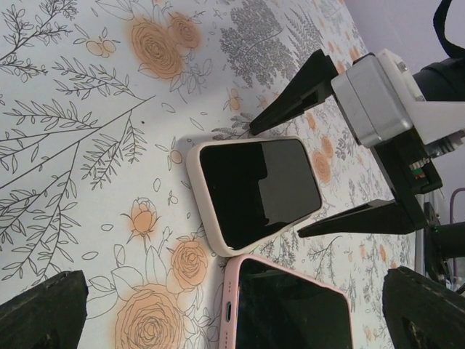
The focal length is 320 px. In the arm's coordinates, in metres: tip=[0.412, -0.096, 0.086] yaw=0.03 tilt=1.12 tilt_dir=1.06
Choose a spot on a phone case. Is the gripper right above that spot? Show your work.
Phone case: pixel (233, 267)
Going straight down, the gripper lands at: (112, 300)
Gap right in the image ≈ 0.072 m
Gap up in the image ≈ 0.021 m
Image right, in the arm's axes = (cos(yaw), sin(yaw)) = (cos(0.03), sin(0.03)) = (1.000, 0.030)
Image up, in the arm's axes = (-sin(yaw), cos(yaw)) = (-0.030, 1.000)
Move = gap right × image right + gap up × image up = 0.072 × (1.000, 0.030) + 0.021 × (-0.030, 1.000) = (0.071, 0.023) m
Goal = tip + move = (0.412, -0.096) + (0.071, 0.023) = (0.483, -0.073) m
Distance to move = √(0.071² + 0.023²) = 0.075 m
Lined up (within 0.02 m)? 0.075 ≥ 0.02, so no
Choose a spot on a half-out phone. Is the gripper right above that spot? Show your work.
Half-out phone: pixel (252, 179)
Going straight down, the gripper lands at: (112, 300)
Gap right in the image ≈ 0.092 m
Gap up in the image ≈ 0.085 m
Image right, in the arm's axes = (cos(yaw), sin(yaw)) = (cos(0.03), sin(0.03)) = (1.000, 0.030)
Image up, in the arm's axes = (-sin(yaw), cos(yaw)) = (-0.030, 1.000)
Move = gap right × image right + gap up × image up = 0.092 × (1.000, 0.030) + 0.085 × (-0.030, 1.000) = (0.089, 0.088) m
Goal = tip + move = (0.412, -0.096) + (0.089, 0.088) = (0.501, -0.008) m
Distance to move = √(0.089² + 0.088²) = 0.125 m
Lined up (within 0.02 m)? 0.125 ≥ 0.02, so no
